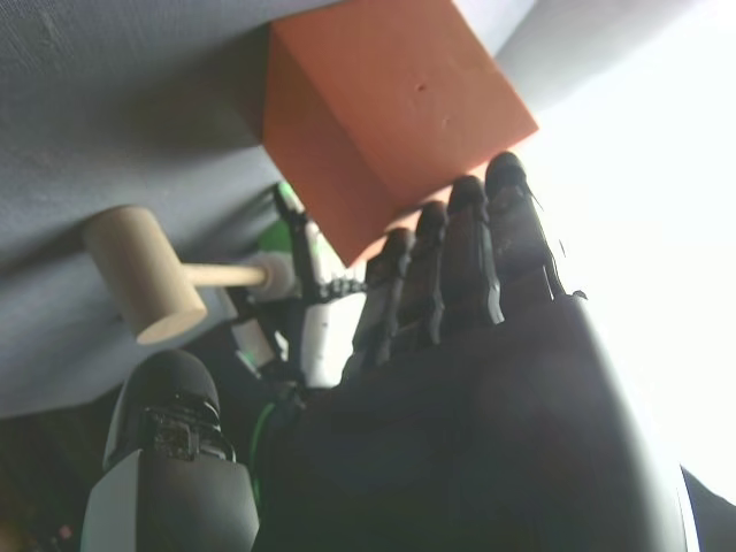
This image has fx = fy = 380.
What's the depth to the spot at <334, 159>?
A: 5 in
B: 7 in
B
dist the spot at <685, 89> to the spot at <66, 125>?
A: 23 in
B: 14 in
A
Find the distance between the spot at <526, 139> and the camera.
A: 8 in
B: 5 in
A
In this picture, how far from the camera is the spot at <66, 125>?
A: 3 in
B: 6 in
B
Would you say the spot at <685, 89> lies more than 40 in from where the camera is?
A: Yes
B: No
B
